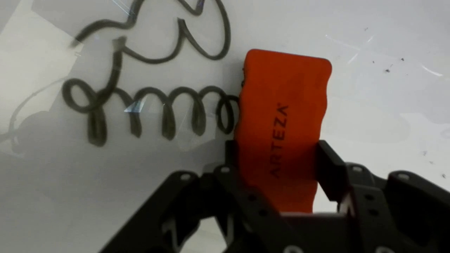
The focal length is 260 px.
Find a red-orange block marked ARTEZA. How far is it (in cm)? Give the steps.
Position in the image: (286, 80)
Edge pixels: (237, 126), (319, 136)
Apparent span = sqrt((319 - 237)**2 + (136 - 126)**2) = 83 px
True span ~ 5.1 cm
Distance from the camera = focal length * true span / apparent span = 260 * 5.1 / 83 = 16.0 cm
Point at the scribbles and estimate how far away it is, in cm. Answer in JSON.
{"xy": [168, 119], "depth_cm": 17.2}
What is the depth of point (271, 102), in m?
0.156
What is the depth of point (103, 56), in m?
0.153
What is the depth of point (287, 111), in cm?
15.6
